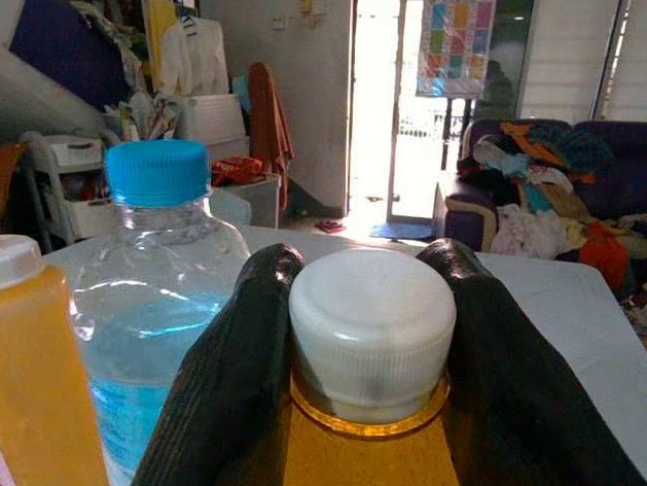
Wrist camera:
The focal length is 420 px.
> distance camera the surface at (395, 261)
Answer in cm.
Approximately 7.6 centimetres
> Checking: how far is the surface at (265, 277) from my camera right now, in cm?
Approximately 7.6 centimetres
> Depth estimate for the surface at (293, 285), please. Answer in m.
Approximately 0.074 metres
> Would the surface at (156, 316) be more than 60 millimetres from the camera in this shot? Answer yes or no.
Yes
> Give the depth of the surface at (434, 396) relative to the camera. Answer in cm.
Approximately 7.0 centimetres
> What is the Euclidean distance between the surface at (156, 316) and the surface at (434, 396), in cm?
Approximately 9.1 centimetres
